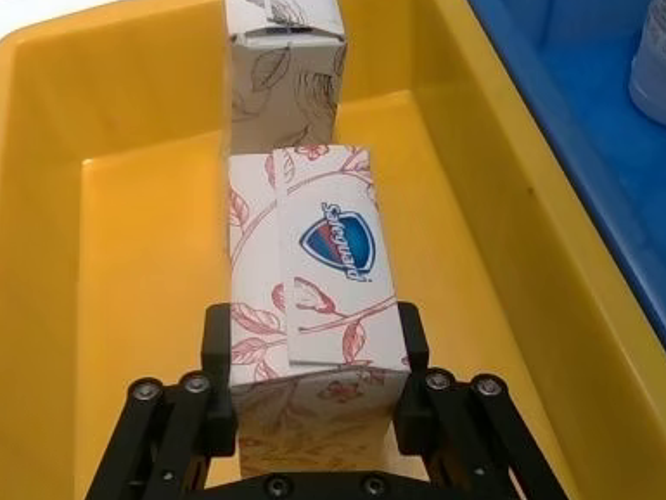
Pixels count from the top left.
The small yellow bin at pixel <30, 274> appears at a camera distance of 8.8 inches.
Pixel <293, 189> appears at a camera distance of 6.4 inches.
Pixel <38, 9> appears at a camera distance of 14.5 inches.
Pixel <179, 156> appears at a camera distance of 12.1 inches.
